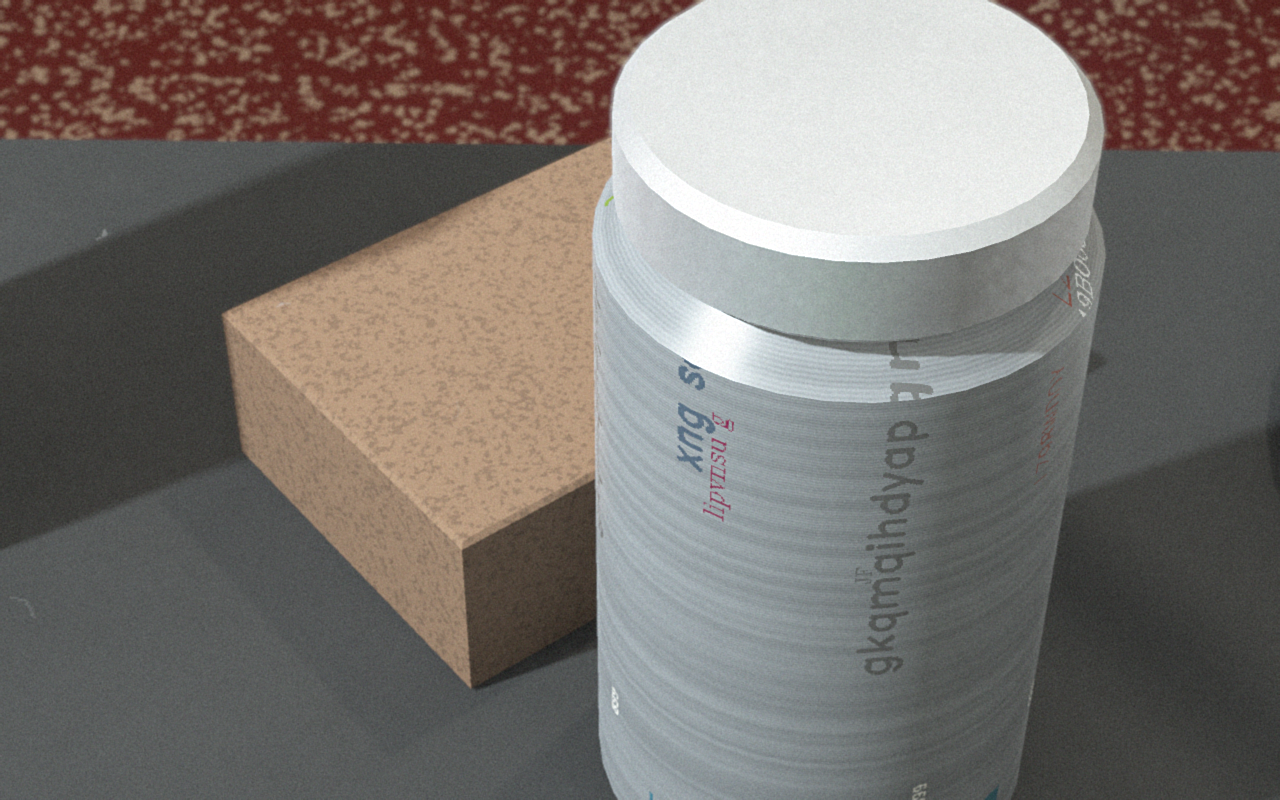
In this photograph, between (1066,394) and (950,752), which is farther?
(950,752)

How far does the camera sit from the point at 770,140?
0.269 metres

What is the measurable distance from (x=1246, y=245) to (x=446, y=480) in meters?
0.175

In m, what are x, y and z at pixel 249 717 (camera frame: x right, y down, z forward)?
(-0.059, 0.048, 0.360)

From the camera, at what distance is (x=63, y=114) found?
195.8 centimetres

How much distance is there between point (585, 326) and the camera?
1.245 ft

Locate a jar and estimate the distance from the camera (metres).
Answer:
(836,395), 0.266 metres

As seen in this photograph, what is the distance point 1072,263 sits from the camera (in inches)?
10.99

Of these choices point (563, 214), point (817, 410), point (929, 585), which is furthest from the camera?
point (563, 214)

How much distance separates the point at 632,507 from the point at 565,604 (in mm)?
74

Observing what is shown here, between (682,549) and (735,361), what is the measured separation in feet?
0.107

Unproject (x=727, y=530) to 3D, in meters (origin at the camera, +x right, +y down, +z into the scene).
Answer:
(0.010, 0.016, 0.285)

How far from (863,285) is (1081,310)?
0.033 m

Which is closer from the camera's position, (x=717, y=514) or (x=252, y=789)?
(x=717, y=514)

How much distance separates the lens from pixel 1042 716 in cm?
36.1

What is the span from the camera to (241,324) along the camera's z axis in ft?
1.246

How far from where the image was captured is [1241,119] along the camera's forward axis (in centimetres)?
195.7

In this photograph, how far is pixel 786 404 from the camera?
0.879 feet
